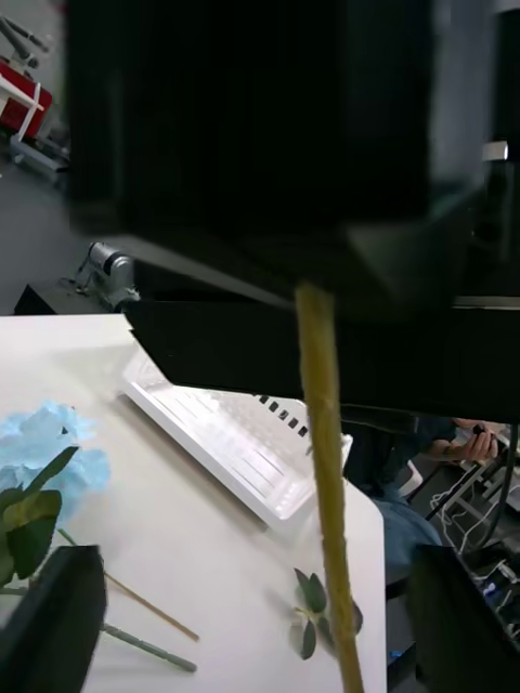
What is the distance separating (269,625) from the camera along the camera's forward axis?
0.464 meters

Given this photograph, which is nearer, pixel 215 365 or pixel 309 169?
pixel 309 169

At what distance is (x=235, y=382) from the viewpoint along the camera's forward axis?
8.9 centimetres

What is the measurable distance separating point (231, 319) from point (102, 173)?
3.4 cm

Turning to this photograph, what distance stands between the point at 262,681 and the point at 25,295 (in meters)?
2.168

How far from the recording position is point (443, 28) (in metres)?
0.061

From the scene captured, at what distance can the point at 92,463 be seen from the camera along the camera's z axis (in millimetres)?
353

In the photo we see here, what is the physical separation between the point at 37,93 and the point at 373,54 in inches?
222.70

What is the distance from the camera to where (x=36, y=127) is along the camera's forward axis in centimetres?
517.7

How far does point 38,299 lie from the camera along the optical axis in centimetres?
208.8

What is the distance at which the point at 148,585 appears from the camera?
415 mm

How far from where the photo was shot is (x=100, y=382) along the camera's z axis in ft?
2.194

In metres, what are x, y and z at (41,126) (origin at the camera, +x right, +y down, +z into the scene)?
(-2.767, -2.834, 5.387)

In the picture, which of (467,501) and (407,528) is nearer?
(407,528)

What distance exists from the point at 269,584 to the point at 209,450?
0.191 metres

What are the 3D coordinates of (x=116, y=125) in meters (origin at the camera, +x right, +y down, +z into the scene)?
(-0.021, -0.032, 0.061)

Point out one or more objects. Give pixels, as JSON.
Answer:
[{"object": "thin stem", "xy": [326, 476]}]
